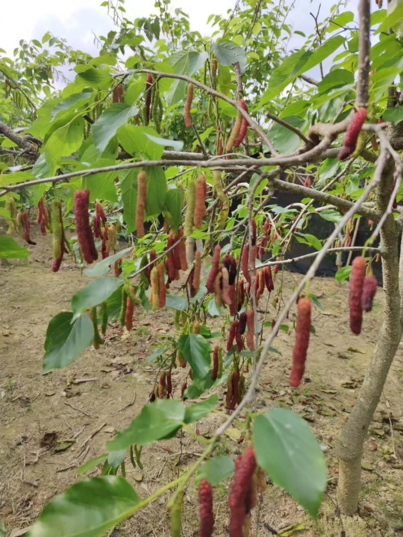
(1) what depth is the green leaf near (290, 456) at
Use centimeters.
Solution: 37.5cm.
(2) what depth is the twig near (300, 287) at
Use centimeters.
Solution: 37.5cm.
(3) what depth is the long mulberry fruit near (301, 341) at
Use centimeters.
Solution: 42.4cm.
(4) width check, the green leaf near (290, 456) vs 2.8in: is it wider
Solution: No.
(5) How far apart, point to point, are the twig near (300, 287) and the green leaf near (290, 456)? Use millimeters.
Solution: 148mm.
